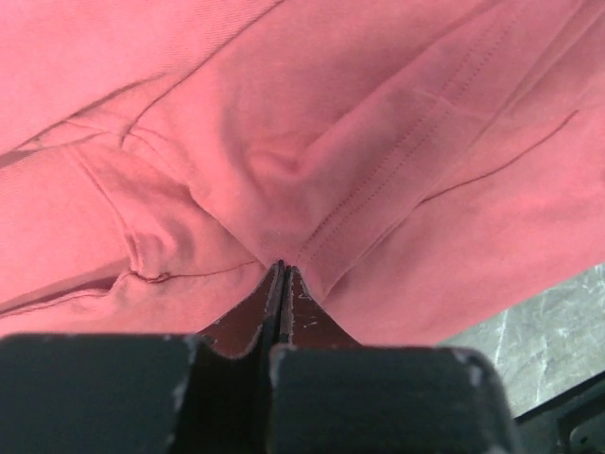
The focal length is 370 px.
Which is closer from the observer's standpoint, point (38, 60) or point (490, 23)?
point (38, 60)

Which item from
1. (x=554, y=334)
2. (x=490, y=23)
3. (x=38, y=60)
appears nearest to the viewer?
(x=38, y=60)

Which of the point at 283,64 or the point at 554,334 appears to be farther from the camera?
the point at 554,334

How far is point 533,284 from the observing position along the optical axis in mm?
193

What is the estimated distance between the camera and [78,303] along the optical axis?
144 mm

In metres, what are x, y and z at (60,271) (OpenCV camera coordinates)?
(-0.098, 0.017, 0.150)

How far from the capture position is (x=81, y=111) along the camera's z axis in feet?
0.405

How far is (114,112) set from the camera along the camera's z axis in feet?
0.417

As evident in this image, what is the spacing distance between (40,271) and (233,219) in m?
0.082

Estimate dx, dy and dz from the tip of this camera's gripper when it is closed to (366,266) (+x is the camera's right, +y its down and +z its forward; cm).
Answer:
(3.6, -0.1, 2.0)

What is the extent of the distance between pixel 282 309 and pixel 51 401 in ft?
0.226

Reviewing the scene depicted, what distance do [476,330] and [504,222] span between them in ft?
0.218

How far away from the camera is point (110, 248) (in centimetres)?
15.0

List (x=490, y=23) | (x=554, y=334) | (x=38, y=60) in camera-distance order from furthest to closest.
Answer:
(x=554, y=334)
(x=490, y=23)
(x=38, y=60)

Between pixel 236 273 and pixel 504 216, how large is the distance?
129mm

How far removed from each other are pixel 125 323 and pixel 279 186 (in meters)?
0.090

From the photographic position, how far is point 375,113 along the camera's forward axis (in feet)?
0.477

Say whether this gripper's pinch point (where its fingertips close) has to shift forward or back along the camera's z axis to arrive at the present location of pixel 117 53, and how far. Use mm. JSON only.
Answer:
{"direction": "back", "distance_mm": 25}

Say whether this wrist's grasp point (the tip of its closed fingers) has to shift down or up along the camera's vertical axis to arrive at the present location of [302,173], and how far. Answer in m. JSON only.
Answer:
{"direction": "up", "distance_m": 0.040}

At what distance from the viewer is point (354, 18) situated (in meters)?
0.141

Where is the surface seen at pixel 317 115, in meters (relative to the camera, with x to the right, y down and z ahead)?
(0.006, -0.046, 0.150)

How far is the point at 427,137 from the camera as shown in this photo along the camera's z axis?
0.149 meters

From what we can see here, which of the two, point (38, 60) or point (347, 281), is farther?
point (347, 281)

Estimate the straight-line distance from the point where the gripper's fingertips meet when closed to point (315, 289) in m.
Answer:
0.018

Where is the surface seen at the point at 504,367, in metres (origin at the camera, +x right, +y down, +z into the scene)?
(0.122, 0.083, 0.220)

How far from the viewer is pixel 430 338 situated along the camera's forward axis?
0.613 ft
